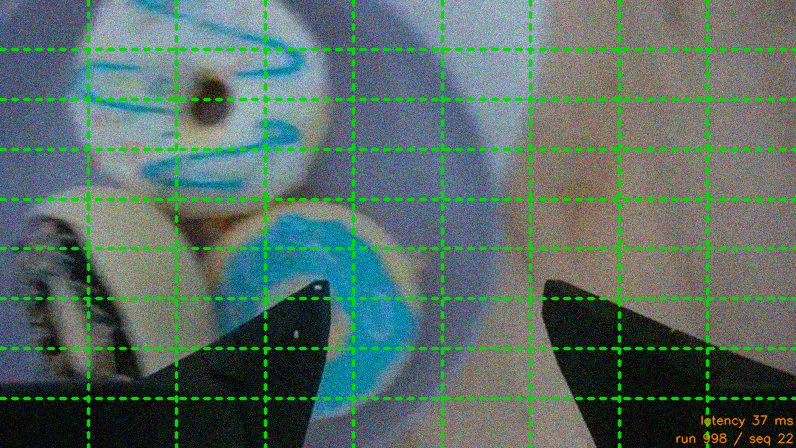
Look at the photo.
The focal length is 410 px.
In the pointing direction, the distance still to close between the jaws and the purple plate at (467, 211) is two inches.
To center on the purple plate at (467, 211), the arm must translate right.
